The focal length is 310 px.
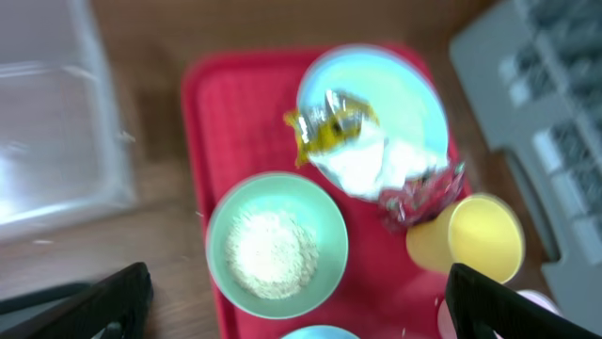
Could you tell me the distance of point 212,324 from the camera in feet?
0.896

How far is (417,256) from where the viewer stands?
0.314 metres

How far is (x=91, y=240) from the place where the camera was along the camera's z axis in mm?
268

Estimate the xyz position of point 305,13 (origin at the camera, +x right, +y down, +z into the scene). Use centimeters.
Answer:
(0.5, -20.1, 38.9)

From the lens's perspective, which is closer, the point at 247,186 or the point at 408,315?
the point at 247,186

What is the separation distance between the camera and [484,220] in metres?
0.282

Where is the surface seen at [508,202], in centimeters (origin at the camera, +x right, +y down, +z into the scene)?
(26.3, 4.1, 38.5)

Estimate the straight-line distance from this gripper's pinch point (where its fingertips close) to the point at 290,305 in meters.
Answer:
0.180

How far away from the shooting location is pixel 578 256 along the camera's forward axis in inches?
13.09

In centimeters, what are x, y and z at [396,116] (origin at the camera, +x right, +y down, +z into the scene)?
(11.6, -6.6, 37.2)

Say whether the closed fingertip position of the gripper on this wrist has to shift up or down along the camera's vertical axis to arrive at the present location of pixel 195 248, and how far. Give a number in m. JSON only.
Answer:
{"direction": "down", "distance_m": 0.039}

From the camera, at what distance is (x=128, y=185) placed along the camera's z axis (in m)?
0.287

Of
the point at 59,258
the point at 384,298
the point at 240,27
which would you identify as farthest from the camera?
the point at 240,27

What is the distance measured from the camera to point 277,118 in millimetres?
339

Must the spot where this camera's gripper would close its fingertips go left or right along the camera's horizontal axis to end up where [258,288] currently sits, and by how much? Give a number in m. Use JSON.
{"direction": "left", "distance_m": 0.037}

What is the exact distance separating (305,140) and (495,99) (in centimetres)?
26.7

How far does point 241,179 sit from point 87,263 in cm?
15.2

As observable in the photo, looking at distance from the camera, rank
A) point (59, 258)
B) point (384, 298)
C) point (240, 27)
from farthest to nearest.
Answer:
1. point (240, 27)
2. point (384, 298)
3. point (59, 258)

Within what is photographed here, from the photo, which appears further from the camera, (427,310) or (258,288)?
(427,310)

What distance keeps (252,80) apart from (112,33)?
155 mm

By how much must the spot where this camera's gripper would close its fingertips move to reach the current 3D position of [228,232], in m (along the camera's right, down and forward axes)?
(-0.062, 0.019, 0.168)

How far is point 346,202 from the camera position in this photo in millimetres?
332

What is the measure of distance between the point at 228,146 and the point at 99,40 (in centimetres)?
17.6

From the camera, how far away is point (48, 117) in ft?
0.938

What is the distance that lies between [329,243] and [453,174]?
0.137 metres

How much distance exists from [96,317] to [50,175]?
27.3cm

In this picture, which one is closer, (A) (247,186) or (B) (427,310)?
(A) (247,186)
